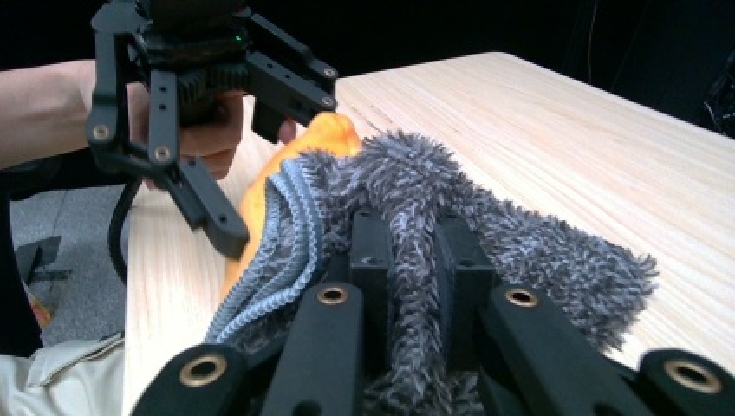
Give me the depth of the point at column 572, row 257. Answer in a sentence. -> Relative to the camera, the point at column 572, row 257 sits at a depth of 9.2 cm.
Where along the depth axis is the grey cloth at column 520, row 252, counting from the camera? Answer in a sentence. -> The depth of the grey cloth at column 520, row 252 is 9.3 cm.
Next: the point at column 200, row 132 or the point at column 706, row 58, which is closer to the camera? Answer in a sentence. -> Comparing the point at column 200, row 132 with the point at column 706, row 58, the nearer to the camera is the point at column 200, row 132.
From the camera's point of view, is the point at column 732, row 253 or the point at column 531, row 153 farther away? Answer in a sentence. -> When the point at column 531, row 153 and the point at column 732, row 253 are compared by camera distance, the farther is the point at column 531, row 153.
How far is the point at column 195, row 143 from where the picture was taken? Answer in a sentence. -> In camera coordinates, the point at column 195, row 143 has a depth of 21.2 cm.
